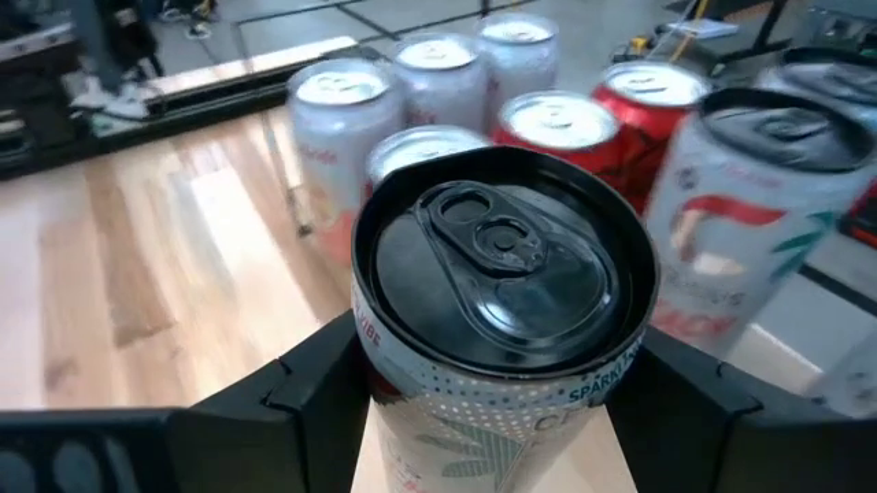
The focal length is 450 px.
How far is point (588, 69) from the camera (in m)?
2.695
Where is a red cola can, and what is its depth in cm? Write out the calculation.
Location: (555, 122)
Edge pixels: (504, 105), (620, 150)
Apparent size = sqrt((620 - 504)^2 + (150 - 105)^2) = 124 px
Actual size ≈ 6.1 cm
Distance = focal length * actual size / apparent size = 450 * 6.1 / 124 = 22.1 cm
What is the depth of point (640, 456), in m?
0.083
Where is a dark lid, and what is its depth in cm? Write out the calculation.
Location: (503, 252)
Edge pixels: (354, 262), (655, 262)
Apparent size = 655 - 354 = 301 px
Actual size ≈ 5.4 cm
Distance = focal length * actual size / apparent size = 450 * 5.4 / 301 = 8.1 cm
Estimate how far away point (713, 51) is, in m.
2.598
